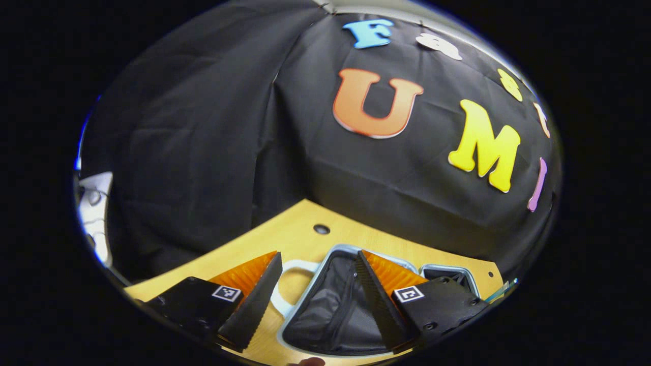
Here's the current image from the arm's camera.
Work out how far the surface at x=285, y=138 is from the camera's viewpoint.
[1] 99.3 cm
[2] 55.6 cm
2
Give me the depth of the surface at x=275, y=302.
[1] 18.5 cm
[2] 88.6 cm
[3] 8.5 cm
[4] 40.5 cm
1
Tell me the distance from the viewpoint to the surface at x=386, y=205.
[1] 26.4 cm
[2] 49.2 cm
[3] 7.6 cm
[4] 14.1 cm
2
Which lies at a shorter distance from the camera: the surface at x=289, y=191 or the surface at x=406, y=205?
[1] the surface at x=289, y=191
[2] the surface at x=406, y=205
2
